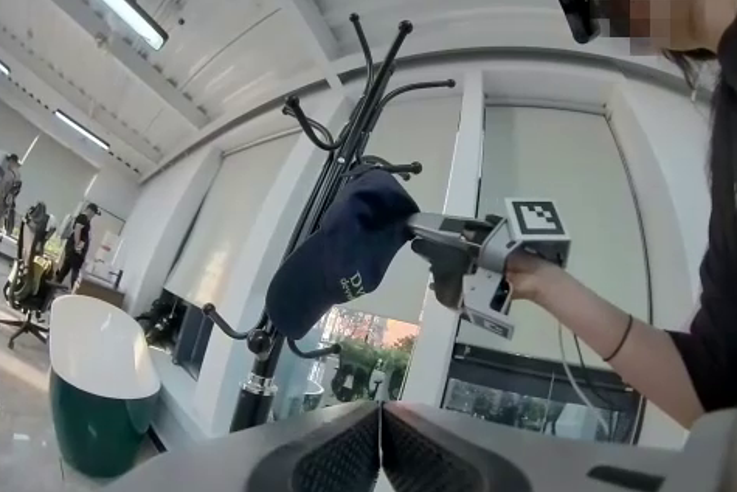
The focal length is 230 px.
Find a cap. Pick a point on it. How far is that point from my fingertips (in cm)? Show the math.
Where the fingertips would meet: at (392, 390), depth ≈ 11.0 cm
Cap: at (340, 255), depth ≈ 27.5 cm
Forward = object depth - fingertip depth = 27.5 - 11.0 = 16.5 cm
Right of the fingertips ≈ -5.1 cm
Down from the fingertips ≈ -8.6 cm
Straight-line distance = √(forward² + right² + down²) = √(16.5² + (-5.1)² + (-8.6)²) = 19.3 cm
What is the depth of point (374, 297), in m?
0.922
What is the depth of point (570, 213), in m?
0.806
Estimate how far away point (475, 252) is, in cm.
26.3
